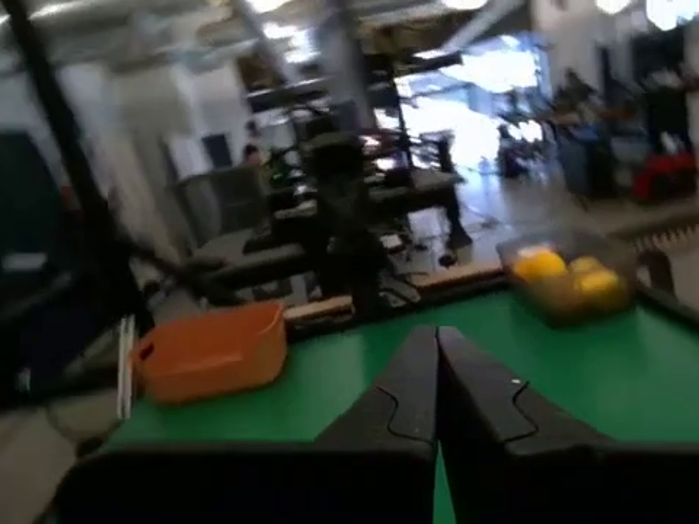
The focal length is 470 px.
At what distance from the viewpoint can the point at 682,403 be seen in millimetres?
406

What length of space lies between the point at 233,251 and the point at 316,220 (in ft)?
2.441

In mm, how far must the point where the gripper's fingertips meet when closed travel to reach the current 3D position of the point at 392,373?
31

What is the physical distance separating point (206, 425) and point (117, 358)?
319 mm

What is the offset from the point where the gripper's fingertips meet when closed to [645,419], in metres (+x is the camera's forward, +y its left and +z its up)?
(0.293, -0.247, -0.123)

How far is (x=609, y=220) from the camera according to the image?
12.577 feet

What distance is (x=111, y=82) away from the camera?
4687 mm

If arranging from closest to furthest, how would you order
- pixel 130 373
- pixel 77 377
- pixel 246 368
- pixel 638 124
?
pixel 246 368 < pixel 130 373 < pixel 77 377 < pixel 638 124

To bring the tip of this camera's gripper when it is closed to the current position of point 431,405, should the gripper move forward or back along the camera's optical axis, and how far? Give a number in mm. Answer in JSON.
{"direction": "back", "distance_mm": 40}

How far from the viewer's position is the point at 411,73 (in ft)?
16.414

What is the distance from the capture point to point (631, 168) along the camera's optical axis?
416.8cm

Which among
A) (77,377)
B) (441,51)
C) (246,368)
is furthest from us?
(441,51)

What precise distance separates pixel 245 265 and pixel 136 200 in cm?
384.4

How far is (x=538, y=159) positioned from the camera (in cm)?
511.7

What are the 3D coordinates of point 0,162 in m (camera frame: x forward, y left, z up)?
(3.042, 2.101, 0.604)

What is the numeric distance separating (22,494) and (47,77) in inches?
79.82

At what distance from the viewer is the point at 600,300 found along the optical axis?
0.581 metres

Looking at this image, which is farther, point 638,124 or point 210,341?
point 638,124

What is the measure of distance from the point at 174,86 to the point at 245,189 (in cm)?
331.4

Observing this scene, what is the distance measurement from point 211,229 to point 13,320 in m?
1.288

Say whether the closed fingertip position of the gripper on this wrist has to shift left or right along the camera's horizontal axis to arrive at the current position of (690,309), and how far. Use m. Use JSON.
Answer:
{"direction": "right", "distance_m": 0.390}

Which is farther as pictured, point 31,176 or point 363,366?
point 31,176

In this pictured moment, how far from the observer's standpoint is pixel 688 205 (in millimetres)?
3677

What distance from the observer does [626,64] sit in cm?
430.2

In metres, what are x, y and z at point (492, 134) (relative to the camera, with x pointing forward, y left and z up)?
(5.142, -1.601, 1.417)

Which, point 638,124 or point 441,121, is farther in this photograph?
point 441,121

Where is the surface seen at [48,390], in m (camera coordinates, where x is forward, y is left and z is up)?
(0.820, 0.494, -0.213)
